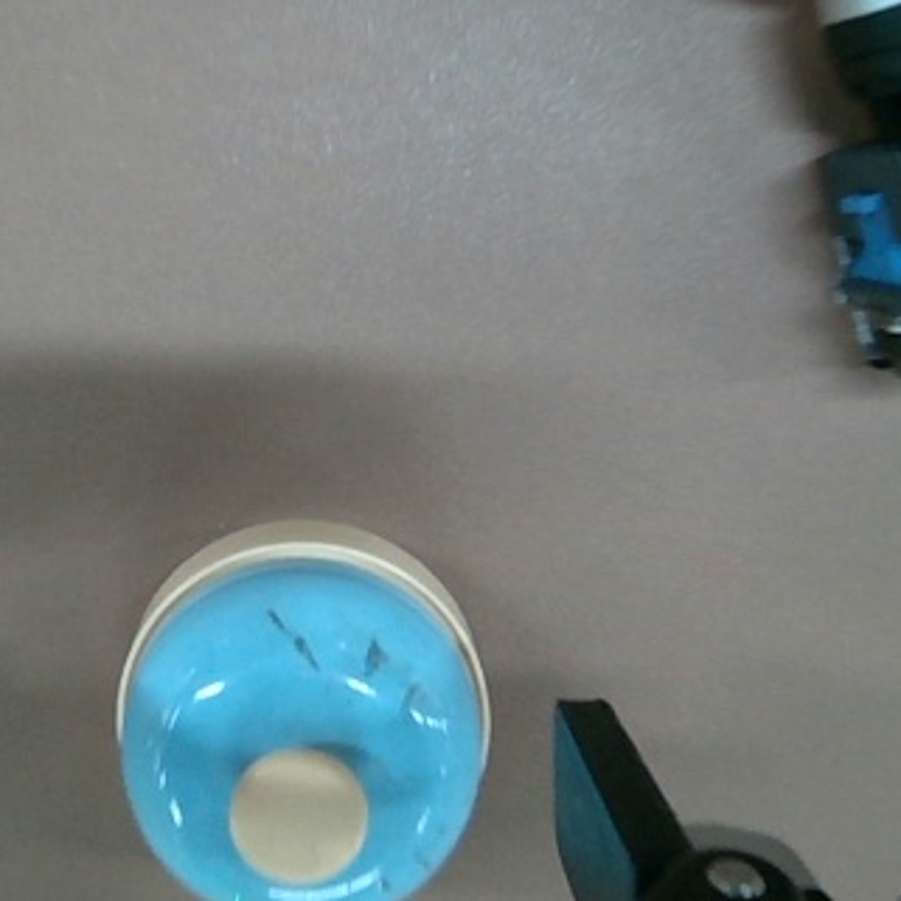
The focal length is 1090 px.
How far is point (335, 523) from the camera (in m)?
0.192
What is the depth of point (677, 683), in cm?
19.5
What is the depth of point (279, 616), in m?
0.166
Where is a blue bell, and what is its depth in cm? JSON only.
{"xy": [301, 767], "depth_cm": 15.6}
